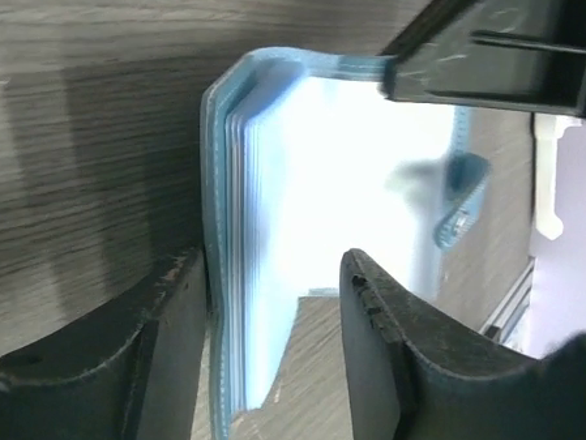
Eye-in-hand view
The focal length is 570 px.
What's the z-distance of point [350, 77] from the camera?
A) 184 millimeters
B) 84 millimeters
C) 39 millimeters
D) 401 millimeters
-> A
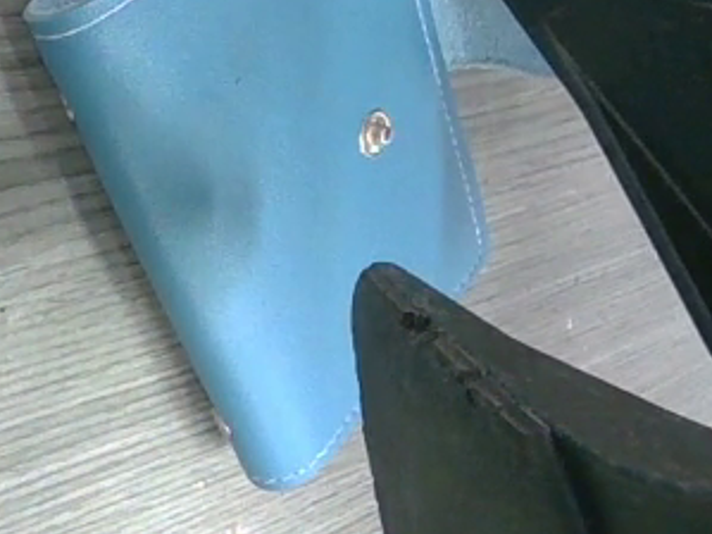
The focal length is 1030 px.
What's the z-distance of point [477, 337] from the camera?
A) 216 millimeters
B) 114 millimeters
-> B
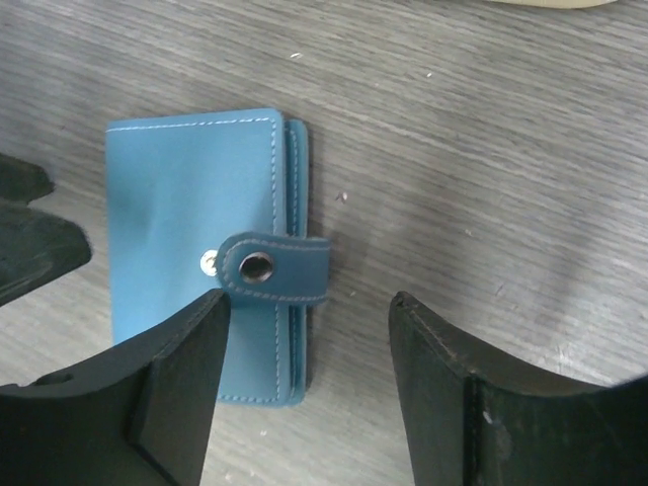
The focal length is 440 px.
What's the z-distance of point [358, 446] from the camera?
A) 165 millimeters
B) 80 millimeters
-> A
